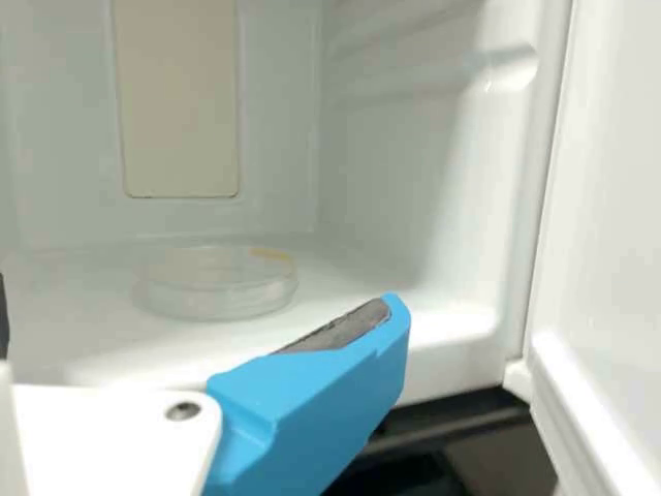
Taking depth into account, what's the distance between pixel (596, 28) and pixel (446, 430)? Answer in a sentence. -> A straight line from pixel (596, 28) to pixel (446, 430) would be 20.7 centimetres long.
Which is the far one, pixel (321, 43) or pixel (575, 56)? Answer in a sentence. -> Seen from the camera, of pixel (321, 43) and pixel (575, 56) the further one is pixel (321, 43).
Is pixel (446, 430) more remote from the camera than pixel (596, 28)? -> yes
